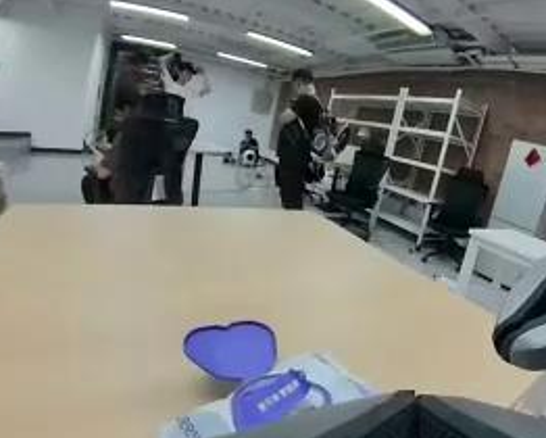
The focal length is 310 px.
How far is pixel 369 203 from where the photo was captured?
3.893m

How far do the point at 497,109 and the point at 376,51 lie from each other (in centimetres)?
223.6

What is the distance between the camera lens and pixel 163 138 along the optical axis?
207.9 centimetres

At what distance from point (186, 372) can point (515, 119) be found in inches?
168.93

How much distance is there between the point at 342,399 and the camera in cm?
32.0

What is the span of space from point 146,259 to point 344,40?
5.367 meters

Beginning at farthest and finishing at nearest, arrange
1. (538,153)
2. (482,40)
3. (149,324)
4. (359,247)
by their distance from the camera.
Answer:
(482,40) > (538,153) > (359,247) > (149,324)

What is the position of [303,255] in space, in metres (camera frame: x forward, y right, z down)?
(0.839, 0.076, 0.095)

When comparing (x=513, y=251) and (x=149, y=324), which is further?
(x=513, y=251)

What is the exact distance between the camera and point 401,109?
4128 millimetres

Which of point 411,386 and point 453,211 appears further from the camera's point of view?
point 453,211

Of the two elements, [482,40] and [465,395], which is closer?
[465,395]

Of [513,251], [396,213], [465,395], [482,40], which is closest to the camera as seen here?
[465,395]

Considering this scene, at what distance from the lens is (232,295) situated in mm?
610

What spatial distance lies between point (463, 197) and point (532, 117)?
1.461 m

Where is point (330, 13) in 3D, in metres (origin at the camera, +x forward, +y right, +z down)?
(4.381, 0.632, -3.108)

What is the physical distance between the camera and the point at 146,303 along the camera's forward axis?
21.66 inches

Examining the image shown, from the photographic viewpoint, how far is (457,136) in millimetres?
3459

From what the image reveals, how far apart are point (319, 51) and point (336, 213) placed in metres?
3.397

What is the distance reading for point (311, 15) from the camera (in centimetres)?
436.5

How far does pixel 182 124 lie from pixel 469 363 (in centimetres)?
207.5

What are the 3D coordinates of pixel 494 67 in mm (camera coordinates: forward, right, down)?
(3146, 2639, -2073)

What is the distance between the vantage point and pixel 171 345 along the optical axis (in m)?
0.454
